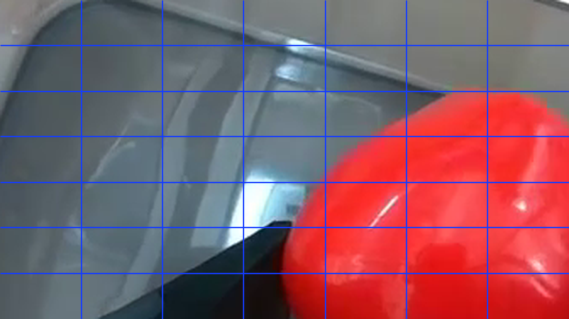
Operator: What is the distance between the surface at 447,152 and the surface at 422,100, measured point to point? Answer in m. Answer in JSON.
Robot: {"result_m": 0.068}
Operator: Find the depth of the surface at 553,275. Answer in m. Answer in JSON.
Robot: {"result_m": 0.072}
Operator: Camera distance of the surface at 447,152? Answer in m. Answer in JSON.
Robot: {"result_m": 0.079}
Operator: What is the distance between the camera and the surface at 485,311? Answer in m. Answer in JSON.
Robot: {"result_m": 0.070}
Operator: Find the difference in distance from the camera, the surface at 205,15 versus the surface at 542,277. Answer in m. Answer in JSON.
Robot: {"result_m": 0.082}
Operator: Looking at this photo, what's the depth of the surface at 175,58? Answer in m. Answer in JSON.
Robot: {"result_m": 0.153}
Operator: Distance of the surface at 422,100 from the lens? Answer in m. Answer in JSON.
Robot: {"result_m": 0.144}
